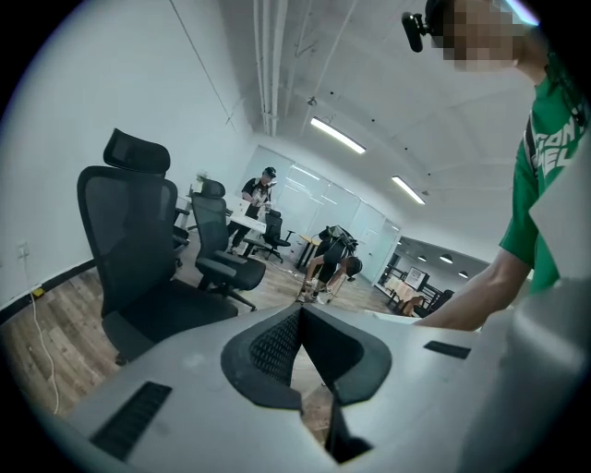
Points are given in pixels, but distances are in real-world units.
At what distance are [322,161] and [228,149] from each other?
2.366 metres

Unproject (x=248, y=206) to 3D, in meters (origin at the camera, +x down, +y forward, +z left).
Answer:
(-0.405, 1.830, 0.673)

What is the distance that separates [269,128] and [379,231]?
434.1 cm

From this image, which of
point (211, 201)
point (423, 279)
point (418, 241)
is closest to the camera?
point (211, 201)

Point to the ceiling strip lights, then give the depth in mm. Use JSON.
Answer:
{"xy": [337, 137], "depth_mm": 2323}

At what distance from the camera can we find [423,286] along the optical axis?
2466 mm

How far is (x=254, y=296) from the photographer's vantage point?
61.07 inches

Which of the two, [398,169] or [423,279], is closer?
[423,279]

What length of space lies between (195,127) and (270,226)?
2115mm

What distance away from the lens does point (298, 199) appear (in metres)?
3.541

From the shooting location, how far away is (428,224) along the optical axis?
11.404 feet

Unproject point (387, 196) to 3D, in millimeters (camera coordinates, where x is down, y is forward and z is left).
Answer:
(-1293, 4001, -2905)

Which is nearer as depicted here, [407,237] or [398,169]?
[398,169]

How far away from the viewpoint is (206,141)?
5.132ft

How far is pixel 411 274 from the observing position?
282.3cm

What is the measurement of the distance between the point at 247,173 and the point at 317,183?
1.798 meters

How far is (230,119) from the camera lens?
1.813 m

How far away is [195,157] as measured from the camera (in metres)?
1.507
